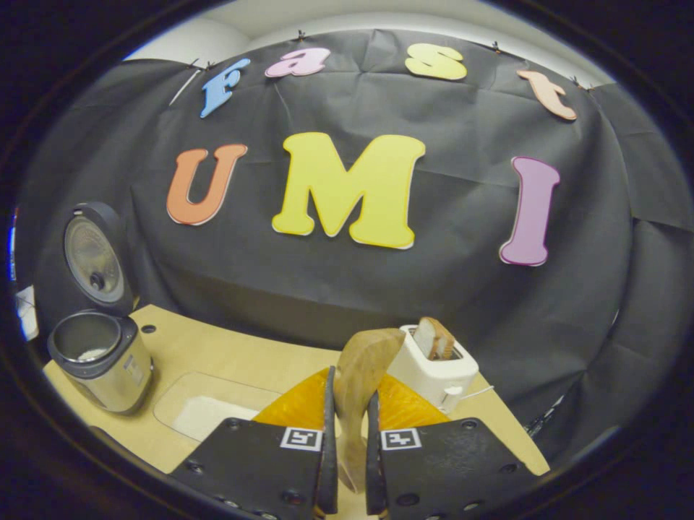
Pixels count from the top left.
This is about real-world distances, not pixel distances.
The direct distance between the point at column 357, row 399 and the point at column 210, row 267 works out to 0.700 m.
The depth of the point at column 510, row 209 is 0.451 m.
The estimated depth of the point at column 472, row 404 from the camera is 0.397 m.
